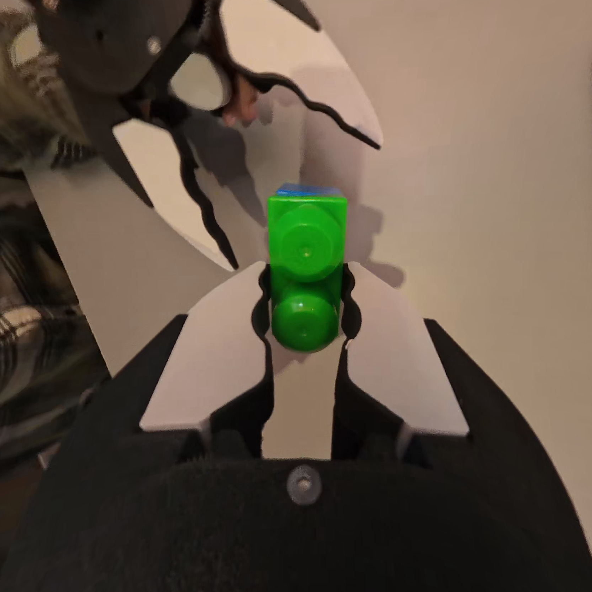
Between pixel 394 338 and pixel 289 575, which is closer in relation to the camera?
pixel 289 575

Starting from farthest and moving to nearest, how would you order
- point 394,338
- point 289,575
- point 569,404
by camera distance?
point 569,404 → point 394,338 → point 289,575

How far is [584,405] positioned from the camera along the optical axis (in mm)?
256

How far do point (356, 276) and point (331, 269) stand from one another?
15 mm

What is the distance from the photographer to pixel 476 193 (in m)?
0.23

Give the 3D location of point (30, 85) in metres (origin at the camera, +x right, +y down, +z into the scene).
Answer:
(-0.189, -0.152, 0.209)

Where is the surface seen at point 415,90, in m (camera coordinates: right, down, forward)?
(0.099, -0.168, 0.224)

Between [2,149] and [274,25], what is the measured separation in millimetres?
293

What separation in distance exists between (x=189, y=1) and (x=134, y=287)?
10.96 inches

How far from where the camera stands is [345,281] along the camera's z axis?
0.12 metres

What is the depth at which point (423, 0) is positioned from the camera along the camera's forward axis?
20.8 centimetres

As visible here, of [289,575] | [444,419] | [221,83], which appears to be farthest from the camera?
[221,83]

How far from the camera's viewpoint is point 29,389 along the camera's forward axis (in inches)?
14.79

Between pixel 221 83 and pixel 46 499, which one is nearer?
pixel 46 499

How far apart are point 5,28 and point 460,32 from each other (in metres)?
0.33

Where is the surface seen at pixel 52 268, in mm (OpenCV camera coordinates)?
(-334, -40, 412)

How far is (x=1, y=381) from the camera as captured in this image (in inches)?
12.66

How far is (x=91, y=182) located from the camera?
0.31 m

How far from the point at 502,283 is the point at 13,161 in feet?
1.55

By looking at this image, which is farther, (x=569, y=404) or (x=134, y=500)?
(x=569, y=404)

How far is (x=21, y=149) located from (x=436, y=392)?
0.38m

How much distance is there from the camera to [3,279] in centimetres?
37.0

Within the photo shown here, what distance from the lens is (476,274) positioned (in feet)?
0.82
